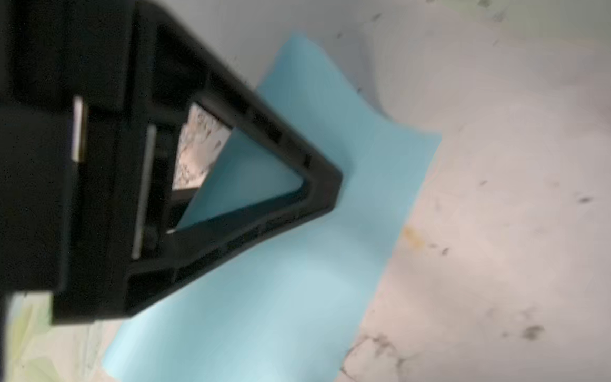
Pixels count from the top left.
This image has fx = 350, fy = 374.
Depth estimate for the paper at (277, 308), please.
Approximately 12.1 centimeters
What's the distance from my viewpoint to point (578, 118)?
Approximately 10.9 centimeters
distance camera point (468, 11)
Approximately 14.0 centimeters
Under 20 centimeters from the camera, point (466, 332)? Write 1 for yes and 0 for no.
1
is point (276, 320) further away than 30 centimeters from cam
Write 1 for yes and 0 for no.
0
Which one is farther, camera-wise: point (529, 91) or point (382, 99)?
Point (382, 99)
